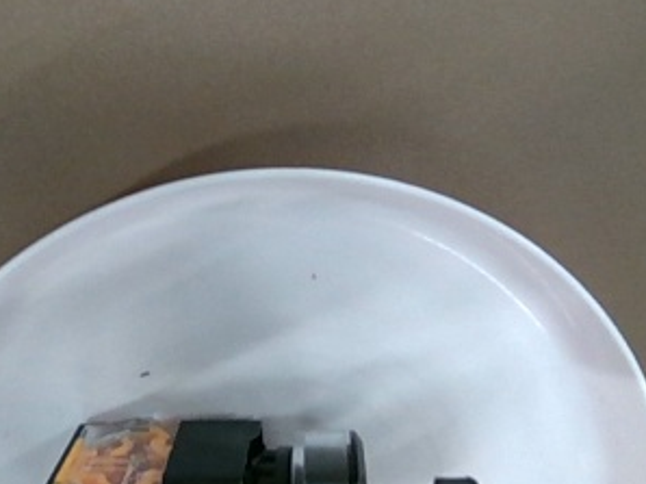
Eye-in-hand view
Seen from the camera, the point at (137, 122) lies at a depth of 18.2 centimetres.
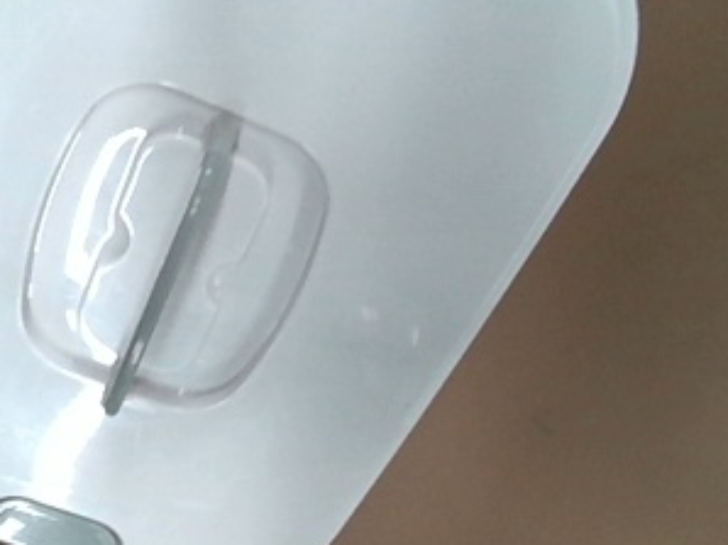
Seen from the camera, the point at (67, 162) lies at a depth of 32.2 centimetres.
